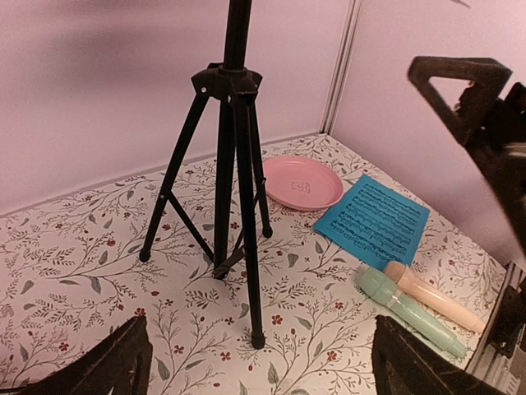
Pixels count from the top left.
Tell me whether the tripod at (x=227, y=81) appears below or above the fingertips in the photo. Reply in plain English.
In the photo, the tripod at (x=227, y=81) is above the fingertips.
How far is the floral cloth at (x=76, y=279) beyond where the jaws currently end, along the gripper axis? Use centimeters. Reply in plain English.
Along where the gripper points, the separation between its tips and the floral cloth at (x=76, y=279) is 20.9 cm.
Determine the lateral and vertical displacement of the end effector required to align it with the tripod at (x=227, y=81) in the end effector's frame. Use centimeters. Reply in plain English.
The sideways and vertical offset from the gripper's axis to the tripod at (x=227, y=81) is 2.9 cm to the left and 7.6 cm up.
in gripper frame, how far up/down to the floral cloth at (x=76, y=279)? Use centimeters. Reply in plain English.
In the end effector's frame, the vertical correction needed to align with the floral cloth at (x=76, y=279) is 19.3 cm down.
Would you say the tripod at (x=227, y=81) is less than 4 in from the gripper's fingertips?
Nope.
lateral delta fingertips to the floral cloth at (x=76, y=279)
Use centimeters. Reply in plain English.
The off-center distance of the floral cloth at (x=76, y=279) from the gripper centerline is 29.5 cm to the left.
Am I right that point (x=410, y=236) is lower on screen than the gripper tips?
Nope.
